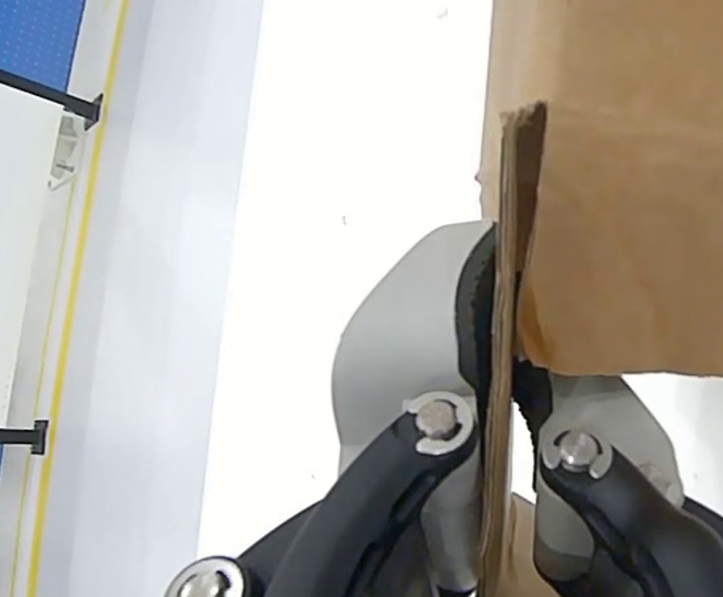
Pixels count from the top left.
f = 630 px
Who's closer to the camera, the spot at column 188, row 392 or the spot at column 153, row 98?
The spot at column 188, row 392
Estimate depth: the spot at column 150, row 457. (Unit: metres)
1.97 m
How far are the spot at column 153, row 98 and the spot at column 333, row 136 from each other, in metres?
2.18 m
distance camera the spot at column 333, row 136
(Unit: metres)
0.49 m
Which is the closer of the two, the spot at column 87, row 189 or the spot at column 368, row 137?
The spot at column 368, row 137
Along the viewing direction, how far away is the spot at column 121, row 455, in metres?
2.10 m
